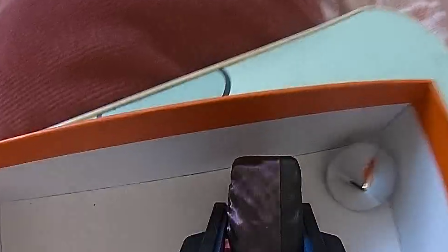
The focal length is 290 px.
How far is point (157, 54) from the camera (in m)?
0.163
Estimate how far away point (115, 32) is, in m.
0.150
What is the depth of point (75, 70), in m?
0.146
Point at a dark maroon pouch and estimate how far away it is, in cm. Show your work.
Location: (264, 194)
Edges: (228, 236), (302, 236)
Apparent span = 302 - 228 = 74 px
True span ≈ 2.6 cm
Distance = focal length × true span / apparent span = 290 × 2.6 / 74 = 10.2 cm
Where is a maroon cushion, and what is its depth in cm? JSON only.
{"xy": [121, 11], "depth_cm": 15.0}
